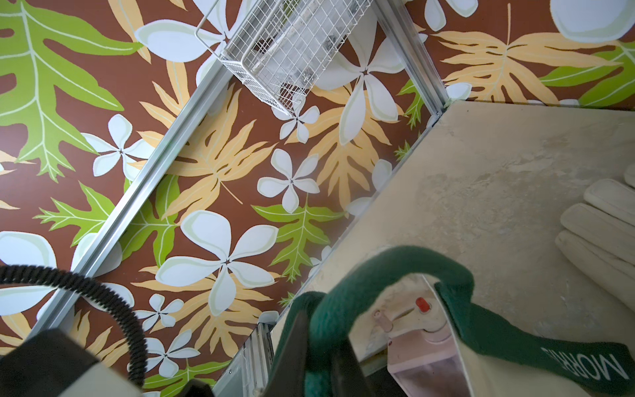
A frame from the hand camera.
Next: pixel (111, 13) or pixel (112, 199), which is closer to the camera?
pixel (111, 13)
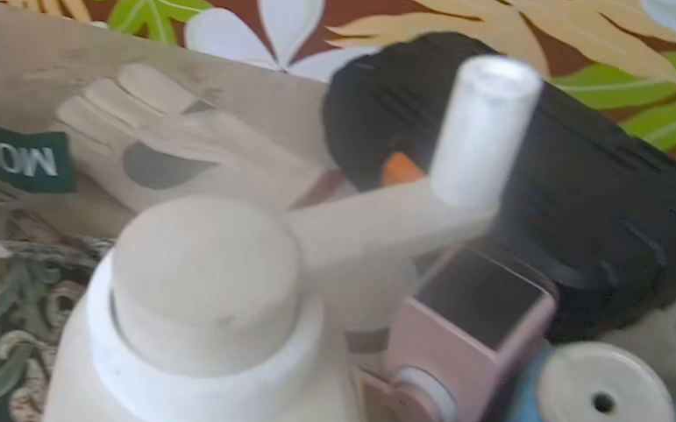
Next: pixel (489, 327) or pixel (396, 145), which is closer to the camera?
pixel (489, 327)
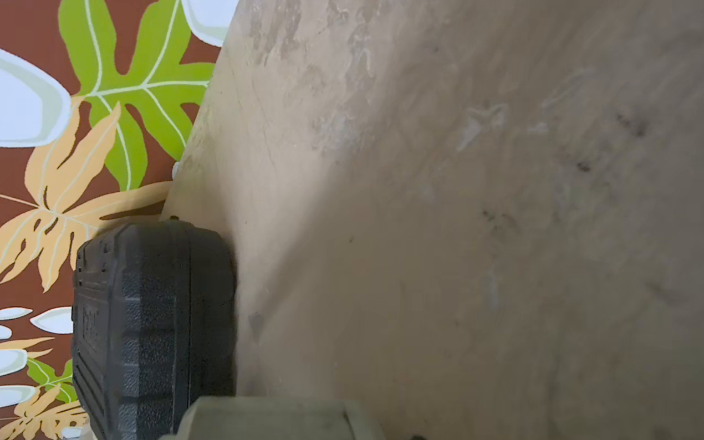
Next: pixel (342, 188) or pixel (69, 401), which is closer to the camera?
pixel (342, 188)
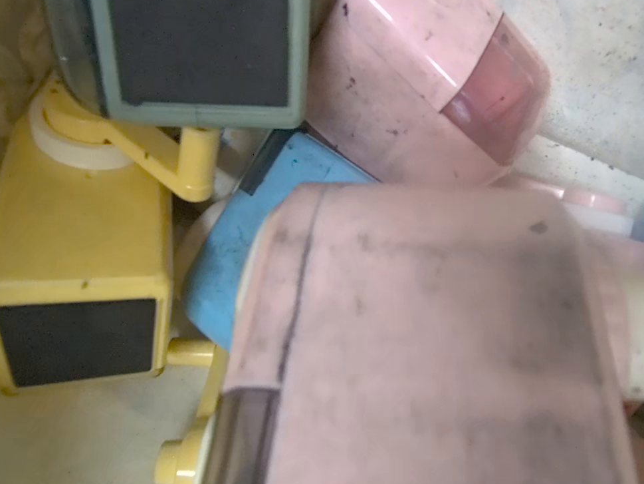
Next: pixel (369, 119) or pixel (81, 94), which is closer to the camera?
pixel (81, 94)
